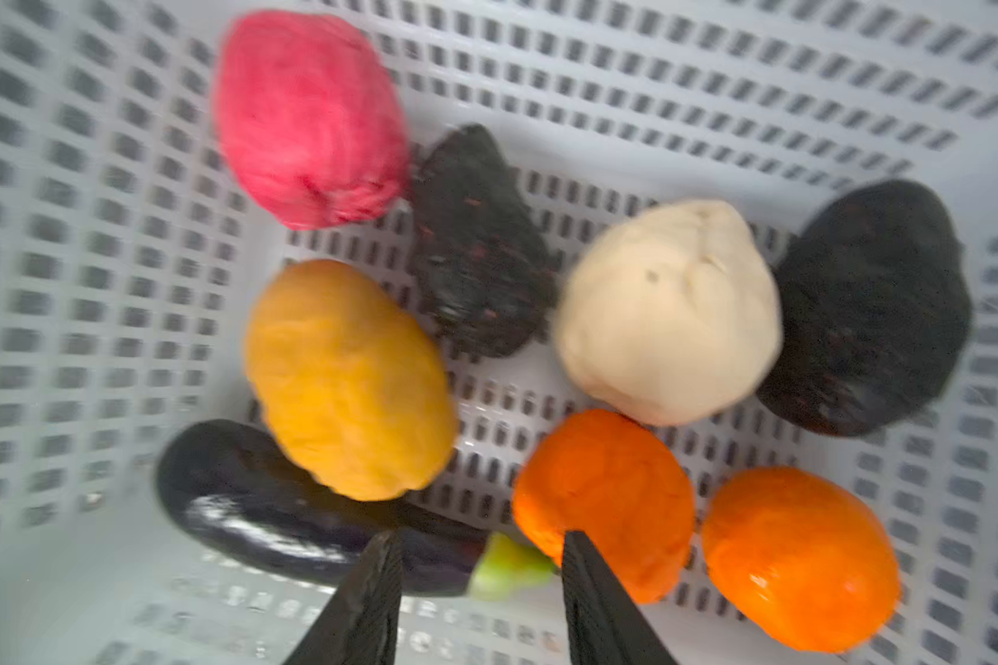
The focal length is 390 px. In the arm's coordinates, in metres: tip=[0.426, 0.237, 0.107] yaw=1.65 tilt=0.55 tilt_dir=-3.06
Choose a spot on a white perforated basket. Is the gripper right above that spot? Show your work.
White perforated basket: at (80, 274)
Going straight down, the gripper lands at: (477, 468)
Error right in the picture ~ -0.130 m
Error up in the picture ~ 0.072 m
Picture right, in the arm's axes = (cos(yaw), sin(yaw)) = (cos(1.65), sin(1.65)) = (-0.079, 0.997)
Picture up, in the arm's axes = (-sin(yaw), cos(yaw)) = (-0.997, -0.079)
Move = error right * picture right + error up * picture up = -0.130 * (-0.079, 0.997) + 0.072 * (-0.997, -0.079) = (-0.062, -0.135) m
Target = tip + move = (0.426, 0.237) + (-0.062, -0.135) = (0.364, 0.102) m
Distance to move = sqrt((-0.062)**2 + (-0.135)**2) = 0.149 m
Lined up (within 0.02 m)? 0.149 >= 0.02, so no
